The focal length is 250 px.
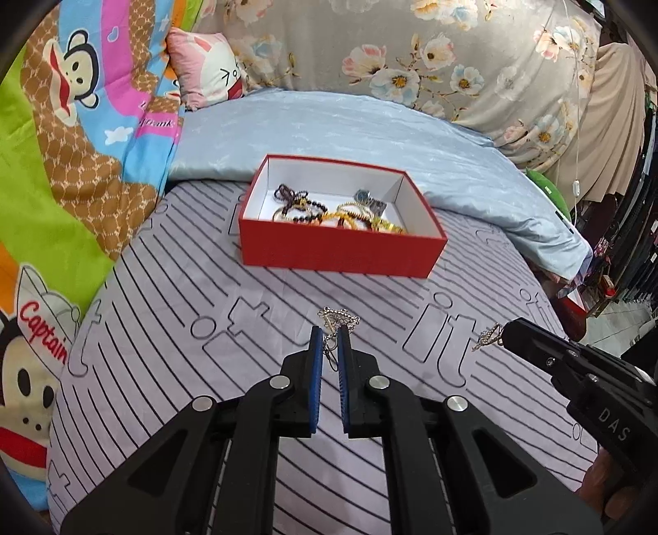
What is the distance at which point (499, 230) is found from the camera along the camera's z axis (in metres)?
0.456

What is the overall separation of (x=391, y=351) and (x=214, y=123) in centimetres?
65.0

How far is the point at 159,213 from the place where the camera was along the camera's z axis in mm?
317

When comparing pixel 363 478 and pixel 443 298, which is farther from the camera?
pixel 443 298

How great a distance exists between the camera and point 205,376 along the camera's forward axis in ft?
0.595

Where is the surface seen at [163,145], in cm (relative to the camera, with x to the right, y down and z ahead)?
(-31.8, -23.4, 36.5)

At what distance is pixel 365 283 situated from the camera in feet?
0.930

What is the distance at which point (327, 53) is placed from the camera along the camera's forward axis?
0.772 metres

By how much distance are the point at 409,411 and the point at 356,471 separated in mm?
144

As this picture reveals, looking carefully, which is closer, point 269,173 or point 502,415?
point 502,415

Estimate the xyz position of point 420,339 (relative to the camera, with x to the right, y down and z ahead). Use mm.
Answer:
(93, 74, 240)

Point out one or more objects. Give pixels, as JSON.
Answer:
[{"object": "cartoon blanket", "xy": [45, 338]}]

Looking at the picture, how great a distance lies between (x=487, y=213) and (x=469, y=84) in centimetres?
86.0

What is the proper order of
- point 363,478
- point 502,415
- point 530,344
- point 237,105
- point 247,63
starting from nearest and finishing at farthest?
point 530,344 < point 363,478 < point 502,415 < point 237,105 < point 247,63

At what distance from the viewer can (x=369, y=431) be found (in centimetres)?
6.5

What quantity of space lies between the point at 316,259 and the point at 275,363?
0.390 feet

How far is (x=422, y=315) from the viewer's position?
26.2 centimetres

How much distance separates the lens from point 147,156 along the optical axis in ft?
1.098
